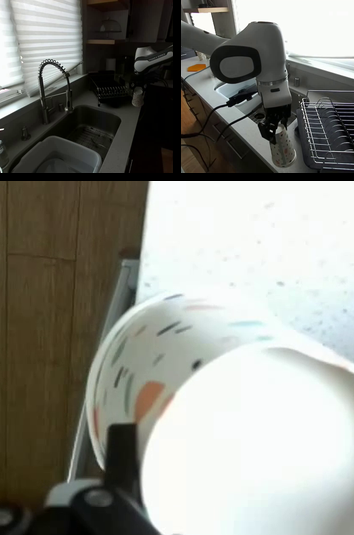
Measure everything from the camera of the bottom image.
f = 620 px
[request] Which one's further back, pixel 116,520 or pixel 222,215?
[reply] pixel 222,215
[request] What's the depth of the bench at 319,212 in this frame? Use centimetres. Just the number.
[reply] 29.7
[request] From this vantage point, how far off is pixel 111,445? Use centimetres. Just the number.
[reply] 14.7
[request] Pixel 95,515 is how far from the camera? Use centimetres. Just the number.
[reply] 11.5
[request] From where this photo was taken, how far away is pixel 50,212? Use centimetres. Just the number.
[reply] 122.1
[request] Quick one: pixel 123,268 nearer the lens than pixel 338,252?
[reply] no
